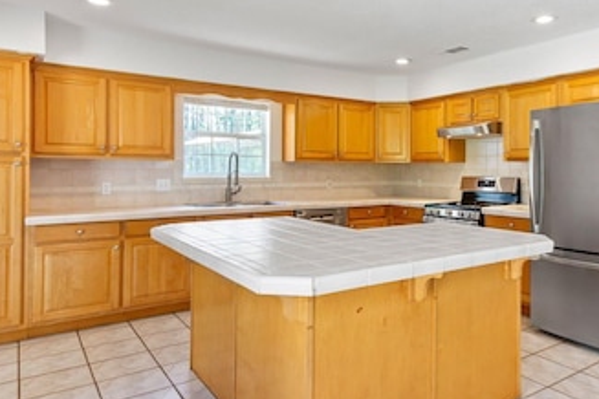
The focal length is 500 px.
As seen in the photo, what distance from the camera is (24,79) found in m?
3.89

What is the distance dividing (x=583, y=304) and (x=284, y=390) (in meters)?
2.27

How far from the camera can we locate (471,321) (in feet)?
7.69

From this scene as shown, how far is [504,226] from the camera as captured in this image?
414 centimetres

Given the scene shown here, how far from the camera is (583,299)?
3.16 metres

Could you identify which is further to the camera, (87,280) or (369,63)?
(369,63)

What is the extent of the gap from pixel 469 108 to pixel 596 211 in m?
2.10

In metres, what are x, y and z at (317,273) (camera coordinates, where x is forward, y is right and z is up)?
(1.71, 0.08, -0.25)

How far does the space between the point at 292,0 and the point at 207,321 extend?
2.07m

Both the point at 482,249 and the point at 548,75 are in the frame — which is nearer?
the point at 482,249

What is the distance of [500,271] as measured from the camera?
2407mm

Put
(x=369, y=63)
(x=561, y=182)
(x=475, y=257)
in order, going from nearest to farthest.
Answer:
(x=475, y=257) → (x=561, y=182) → (x=369, y=63)

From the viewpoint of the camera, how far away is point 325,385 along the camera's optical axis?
1956mm

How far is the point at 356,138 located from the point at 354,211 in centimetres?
93

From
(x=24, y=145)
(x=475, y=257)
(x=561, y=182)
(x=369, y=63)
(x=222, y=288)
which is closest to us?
(x=475, y=257)

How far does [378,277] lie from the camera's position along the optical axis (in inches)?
70.7

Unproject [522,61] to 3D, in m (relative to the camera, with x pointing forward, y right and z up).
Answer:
(4.18, 2.05, 1.27)

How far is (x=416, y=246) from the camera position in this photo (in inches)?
87.0

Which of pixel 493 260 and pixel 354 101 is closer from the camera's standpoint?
pixel 493 260

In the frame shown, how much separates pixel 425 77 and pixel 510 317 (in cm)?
360

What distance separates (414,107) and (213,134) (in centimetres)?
228

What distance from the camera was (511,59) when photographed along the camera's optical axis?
4.30 metres

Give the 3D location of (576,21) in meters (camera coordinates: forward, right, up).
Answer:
(3.33, 2.07, 1.34)
